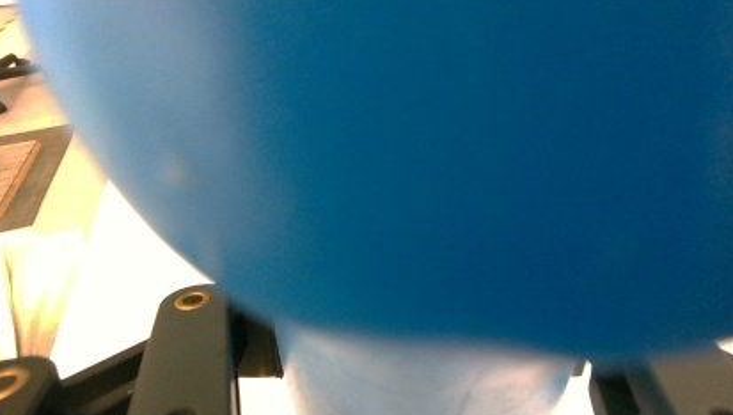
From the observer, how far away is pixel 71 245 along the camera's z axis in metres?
0.35

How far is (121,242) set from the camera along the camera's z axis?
207mm

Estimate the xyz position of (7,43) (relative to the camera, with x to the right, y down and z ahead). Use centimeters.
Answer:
(-136.2, -62.4, 144.3)

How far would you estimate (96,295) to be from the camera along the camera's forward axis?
0.18 meters

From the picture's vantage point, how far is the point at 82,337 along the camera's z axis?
0.545 ft

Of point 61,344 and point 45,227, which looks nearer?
point 61,344

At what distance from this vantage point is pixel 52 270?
33.4 centimetres

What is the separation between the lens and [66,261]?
1.123 feet

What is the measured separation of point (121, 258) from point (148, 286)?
0.03 metres

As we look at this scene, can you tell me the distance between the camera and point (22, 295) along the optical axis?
1.029ft

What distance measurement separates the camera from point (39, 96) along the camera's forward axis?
1309 mm

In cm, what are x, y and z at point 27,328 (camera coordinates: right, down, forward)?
(-27.3, 9.8, 30.5)

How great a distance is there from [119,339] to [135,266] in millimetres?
41

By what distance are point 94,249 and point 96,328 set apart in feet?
0.18

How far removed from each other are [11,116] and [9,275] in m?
1.28

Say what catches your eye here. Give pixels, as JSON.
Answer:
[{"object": "bottle", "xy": [430, 156]}]
